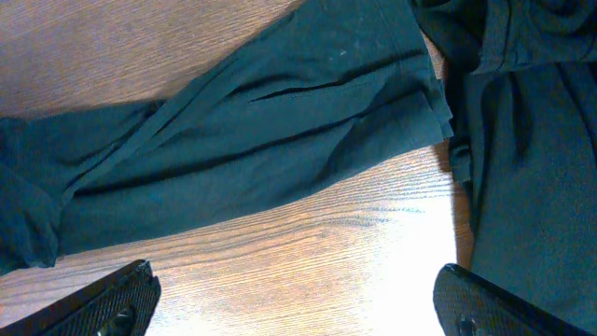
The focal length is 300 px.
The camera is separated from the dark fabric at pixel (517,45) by 22 cm.
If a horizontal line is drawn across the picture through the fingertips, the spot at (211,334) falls below it.
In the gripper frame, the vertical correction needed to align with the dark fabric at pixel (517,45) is 6 cm up.
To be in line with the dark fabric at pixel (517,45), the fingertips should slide 16 cm to the right.
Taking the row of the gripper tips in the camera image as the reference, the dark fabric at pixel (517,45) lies above it.
